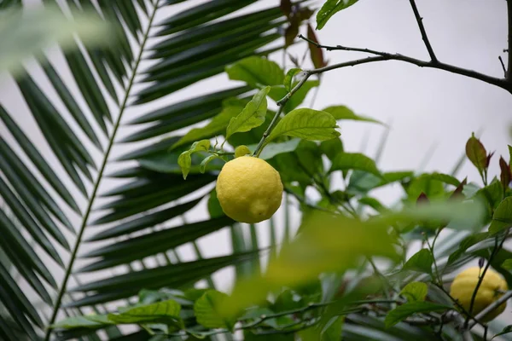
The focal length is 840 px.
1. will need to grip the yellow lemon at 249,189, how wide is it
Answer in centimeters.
7.0
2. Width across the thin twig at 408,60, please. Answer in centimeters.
0.7
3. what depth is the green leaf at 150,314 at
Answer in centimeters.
118.9
